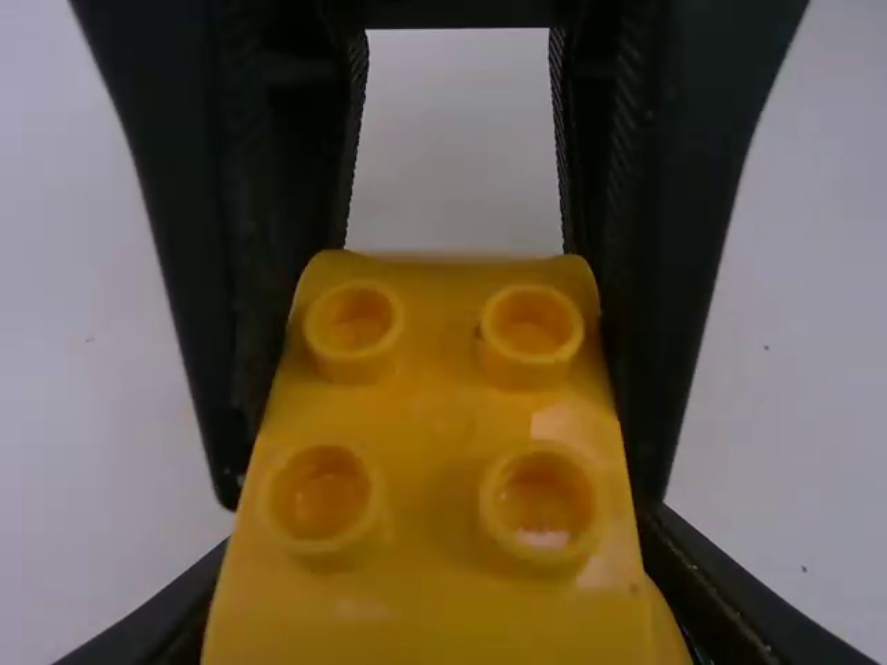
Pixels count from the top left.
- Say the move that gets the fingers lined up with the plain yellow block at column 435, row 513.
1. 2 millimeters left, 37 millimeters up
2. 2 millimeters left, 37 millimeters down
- 1
